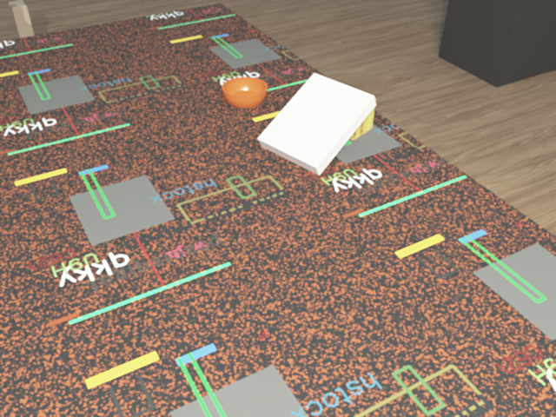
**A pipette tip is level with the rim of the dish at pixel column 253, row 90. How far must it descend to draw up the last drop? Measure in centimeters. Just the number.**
1.9

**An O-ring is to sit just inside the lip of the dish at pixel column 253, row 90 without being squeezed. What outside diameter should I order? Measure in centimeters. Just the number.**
6.4

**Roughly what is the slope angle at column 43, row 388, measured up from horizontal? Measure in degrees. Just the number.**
0

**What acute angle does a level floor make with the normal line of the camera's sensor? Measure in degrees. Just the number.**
38

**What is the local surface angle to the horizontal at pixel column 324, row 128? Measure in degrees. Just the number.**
26

